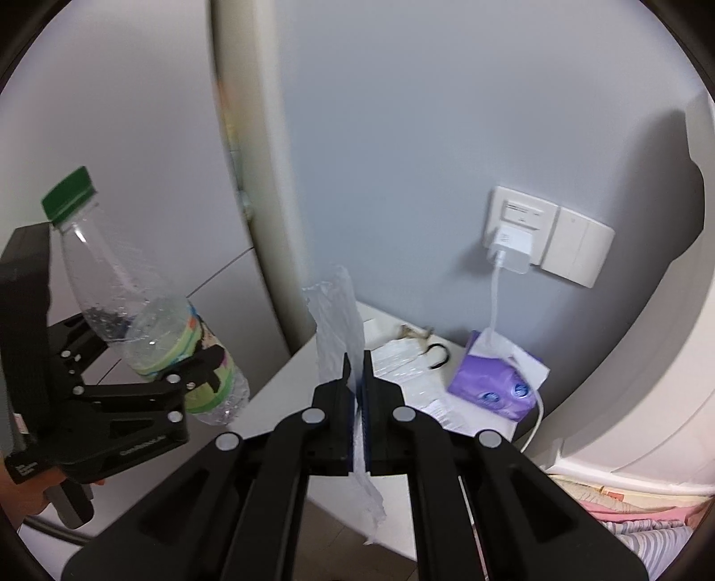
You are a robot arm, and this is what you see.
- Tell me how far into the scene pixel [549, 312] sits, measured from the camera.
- Depth: 0.323 m.
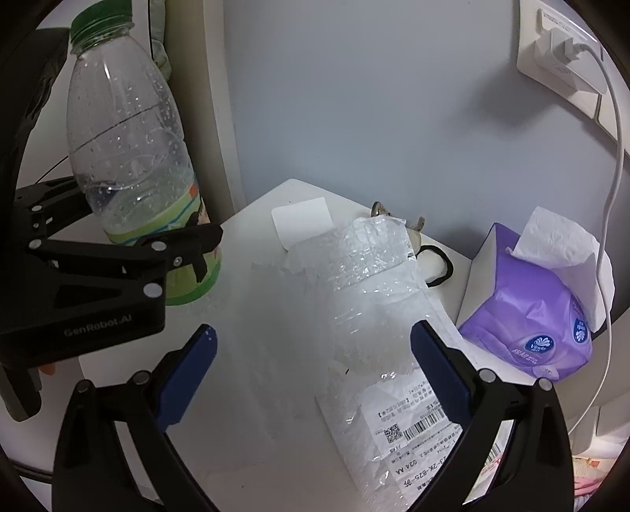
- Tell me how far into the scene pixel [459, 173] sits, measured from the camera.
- Depth: 0.184 m.
